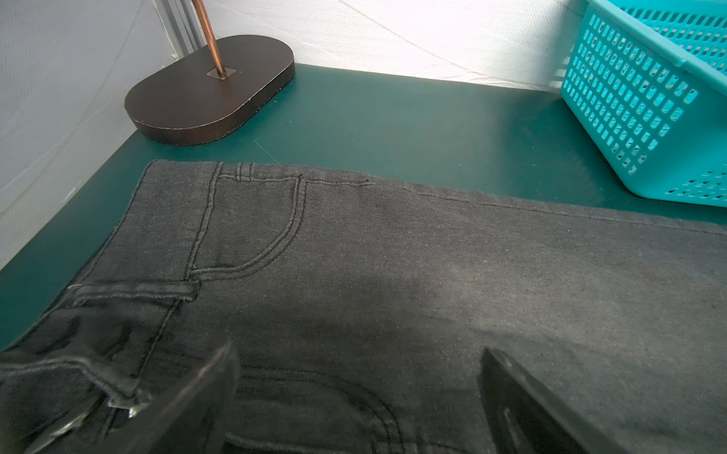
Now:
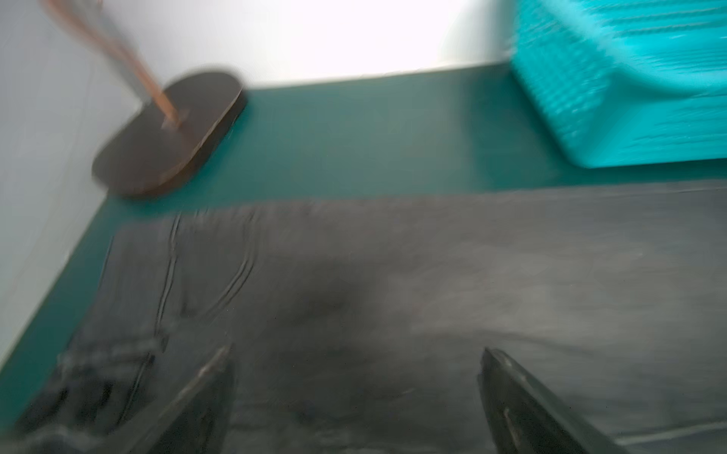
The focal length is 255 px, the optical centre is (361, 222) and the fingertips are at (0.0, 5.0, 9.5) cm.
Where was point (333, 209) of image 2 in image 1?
[390, 187]
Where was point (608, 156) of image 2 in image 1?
[669, 187]
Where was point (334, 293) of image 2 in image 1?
[389, 271]
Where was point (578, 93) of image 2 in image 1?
[653, 117]
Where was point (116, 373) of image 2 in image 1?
[139, 311]
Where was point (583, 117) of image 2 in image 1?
[657, 141]
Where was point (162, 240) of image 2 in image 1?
[201, 182]
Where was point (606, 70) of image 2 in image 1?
[700, 89]
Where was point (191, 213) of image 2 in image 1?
[233, 164]
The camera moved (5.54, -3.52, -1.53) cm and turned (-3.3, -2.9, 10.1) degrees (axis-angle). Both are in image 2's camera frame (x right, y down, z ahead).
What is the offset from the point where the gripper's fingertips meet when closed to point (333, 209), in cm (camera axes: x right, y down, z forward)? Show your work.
Match in image 1: (390, 187)
Lens distortion: small
Corrected for the turn = (390, 187) rotated by (3.3, 2.9, -10.1) degrees = (395, 166)
Parallax in x = 395 - 333 = 62 px
Pixels from centre = 395 - 361 = 34 px
Depth = (focal length * move right - pixels from centre * move ahead) / parallax = (255 * 5.54 - 34 * (-1.53)) / 62 = (1412.7 - (-52.02)) / 62 = 1464.72 / 62 = 23.6 cm
Right of the camera = (x - centre x) * depth / focal length = (333 - 361) * 23.6 / 255 = -2.6 cm
Down from the camera = (y - centre y) * depth / focal length = (209 - 222) * 23.6 / 255 = -1.2 cm
Offset = (right, down, depth) - fingertips = (-2.6, -1.2, 23.6) - (0.0, 5.0, 9.5) = (-2.6, -6.2, 14.1) cm
Between the fingers? no
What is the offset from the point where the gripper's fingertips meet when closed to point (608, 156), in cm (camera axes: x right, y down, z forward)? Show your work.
Match in image 1: (669, 187)
Lens distortion: small
Corrected for the turn = (669, 187) rotated by (3.3, 2.9, -10.1) degrees = (695, 110)
Parallax in x = 695 - 608 = 87 px
Pixels from centre = 695 - 361 = 334 px
Depth = (focal length * move right - pixels from centre * move ahead) / parallax = (255 * 5.54 - 334 * (-1.53)) / 87 = (1412.7 - (-511.02)) / 87 = 1923.72 / 87 = 22.1 cm
Right of the camera: about 21.5 cm
Down from the camera: about -5.4 cm
Offset = (right, down, depth) - fingertips = (21.5, -5.4, 22.1) - (0.0, 5.0, 9.5) = (21.5, -10.4, 12.6) cm
Between the fingers? no
